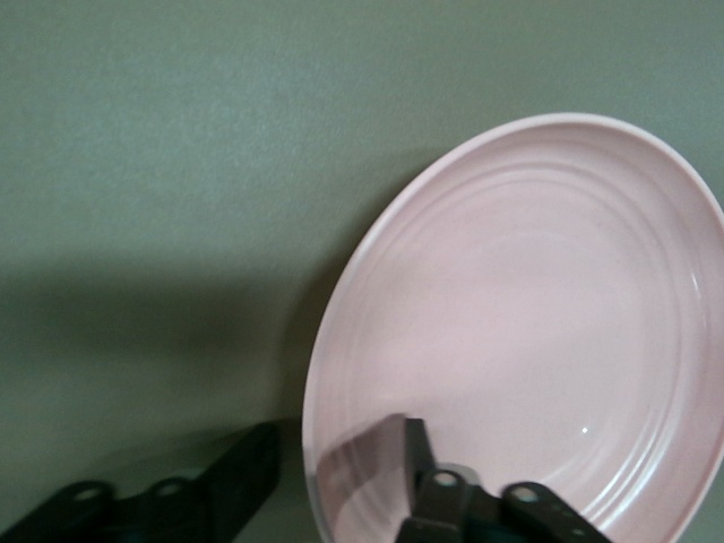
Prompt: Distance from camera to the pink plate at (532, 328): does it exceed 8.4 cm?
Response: Yes

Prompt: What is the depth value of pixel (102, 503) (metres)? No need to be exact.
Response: 0.10 m

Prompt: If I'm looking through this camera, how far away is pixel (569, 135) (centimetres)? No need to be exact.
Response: 16 cm

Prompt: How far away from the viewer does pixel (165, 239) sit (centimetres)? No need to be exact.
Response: 13 cm

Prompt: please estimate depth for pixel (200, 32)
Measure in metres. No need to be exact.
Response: 0.13 m

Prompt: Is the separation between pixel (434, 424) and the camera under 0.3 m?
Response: Yes

